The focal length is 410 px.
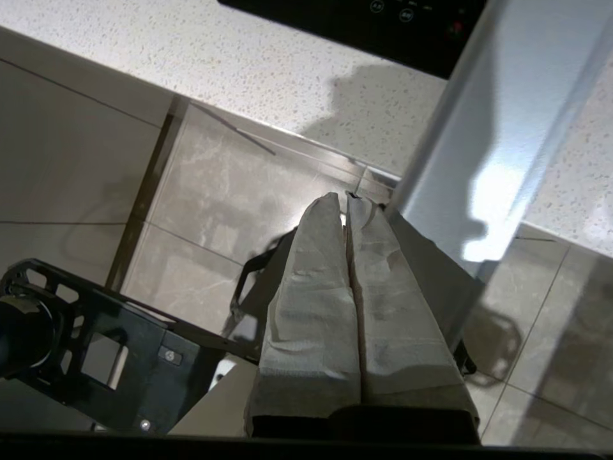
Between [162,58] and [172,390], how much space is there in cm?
35.9

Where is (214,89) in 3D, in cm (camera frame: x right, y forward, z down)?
(-9.3, 41.5, -14.2)

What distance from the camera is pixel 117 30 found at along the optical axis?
1.427 feet

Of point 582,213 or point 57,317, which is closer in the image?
point 582,213

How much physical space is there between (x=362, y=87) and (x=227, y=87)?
13.5cm

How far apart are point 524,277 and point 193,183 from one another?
1.01m

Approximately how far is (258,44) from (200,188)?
968 millimetres

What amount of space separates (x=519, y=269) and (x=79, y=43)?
109.0 centimetres

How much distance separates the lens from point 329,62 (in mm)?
390

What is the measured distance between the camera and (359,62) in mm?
384

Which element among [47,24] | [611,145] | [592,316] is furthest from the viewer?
[592,316]

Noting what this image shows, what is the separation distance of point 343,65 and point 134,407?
0.43m

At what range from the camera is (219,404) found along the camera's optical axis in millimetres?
361

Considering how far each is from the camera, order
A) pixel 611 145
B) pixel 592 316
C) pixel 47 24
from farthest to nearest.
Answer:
1. pixel 592 316
2. pixel 47 24
3. pixel 611 145

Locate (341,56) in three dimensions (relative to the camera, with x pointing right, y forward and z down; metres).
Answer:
(0.033, 0.387, -0.163)

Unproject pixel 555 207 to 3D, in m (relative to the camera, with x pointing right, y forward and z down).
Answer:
(0.217, 0.359, -0.020)

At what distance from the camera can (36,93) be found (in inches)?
32.63

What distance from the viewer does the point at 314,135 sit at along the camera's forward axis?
15.63 inches

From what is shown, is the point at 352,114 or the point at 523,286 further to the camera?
the point at 523,286

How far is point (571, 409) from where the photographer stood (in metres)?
1.13

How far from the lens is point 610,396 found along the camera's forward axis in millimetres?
1085

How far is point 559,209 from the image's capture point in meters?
0.36

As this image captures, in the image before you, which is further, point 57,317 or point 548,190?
point 57,317
